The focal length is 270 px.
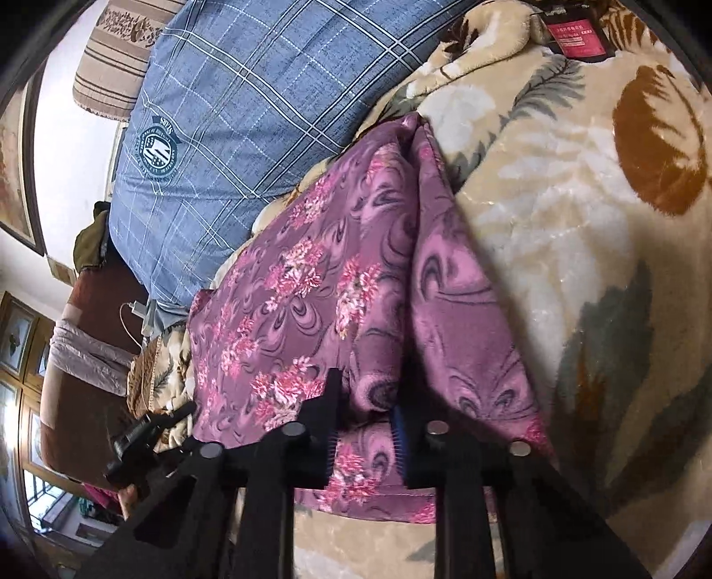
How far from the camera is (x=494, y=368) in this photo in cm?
8.1

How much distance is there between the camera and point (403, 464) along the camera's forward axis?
69 mm

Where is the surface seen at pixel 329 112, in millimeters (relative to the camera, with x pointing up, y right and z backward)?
(234, -37, -274)

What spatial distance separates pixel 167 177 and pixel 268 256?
1.238 feet

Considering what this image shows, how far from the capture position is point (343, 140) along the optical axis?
30.3 cm

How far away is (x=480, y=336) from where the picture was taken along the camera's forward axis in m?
0.085

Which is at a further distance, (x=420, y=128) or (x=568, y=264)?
(x=420, y=128)

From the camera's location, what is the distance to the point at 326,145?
31.3 centimetres

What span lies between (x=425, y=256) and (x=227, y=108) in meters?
0.392

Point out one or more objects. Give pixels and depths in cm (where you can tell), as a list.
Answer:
- beige blanket [579, 223]: 8.4 cm
- brown armchair [83, 413]

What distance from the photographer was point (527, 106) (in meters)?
0.103

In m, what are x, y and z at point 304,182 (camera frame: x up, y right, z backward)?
(0.154, -0.072, -0.318)

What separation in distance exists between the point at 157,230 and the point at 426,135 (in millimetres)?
611

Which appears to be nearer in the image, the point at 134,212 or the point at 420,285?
the point at 420,285

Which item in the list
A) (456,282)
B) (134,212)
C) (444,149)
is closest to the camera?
(456,282)

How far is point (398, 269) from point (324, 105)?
28.4cm

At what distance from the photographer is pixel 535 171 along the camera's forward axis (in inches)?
3.87

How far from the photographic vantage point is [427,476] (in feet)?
0.207
